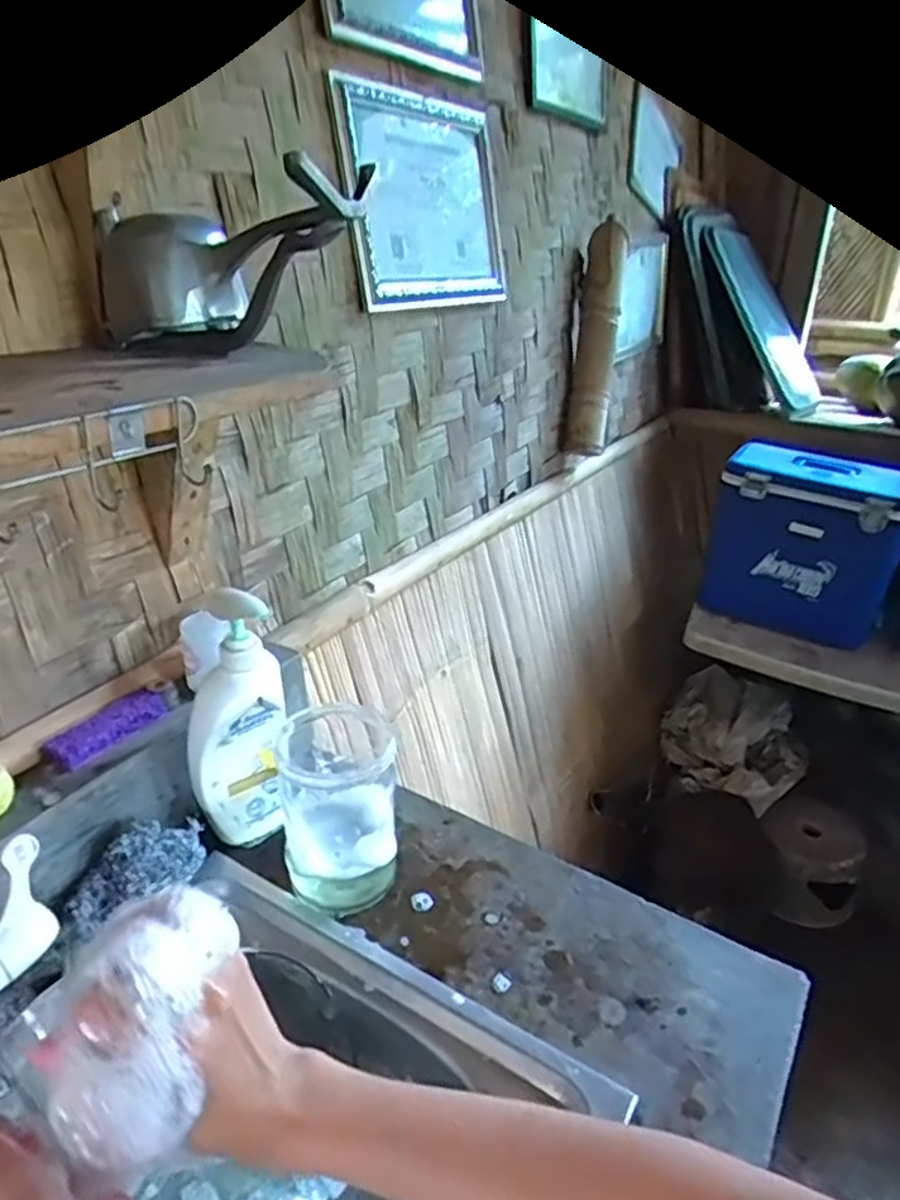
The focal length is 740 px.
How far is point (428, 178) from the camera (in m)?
1.01
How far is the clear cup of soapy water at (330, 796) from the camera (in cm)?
64.3
